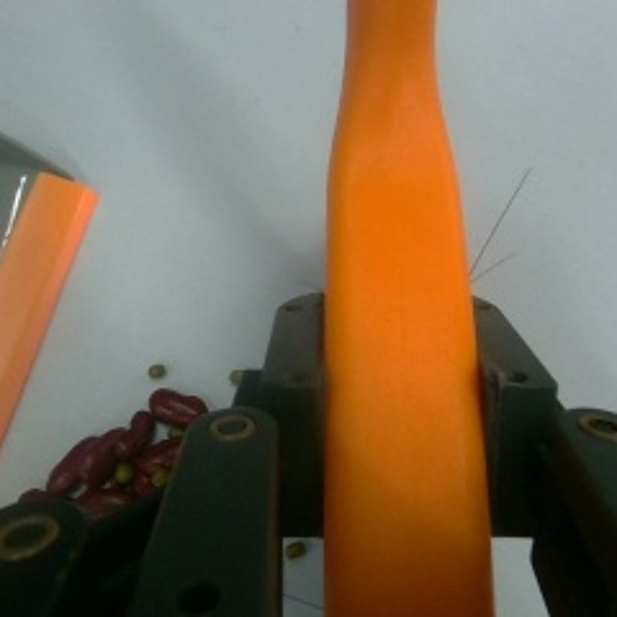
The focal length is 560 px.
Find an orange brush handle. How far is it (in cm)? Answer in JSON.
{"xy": [407, 502], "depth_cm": 7.5}
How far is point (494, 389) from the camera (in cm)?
7.8
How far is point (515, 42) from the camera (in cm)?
19.9
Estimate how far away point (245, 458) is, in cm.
6.7
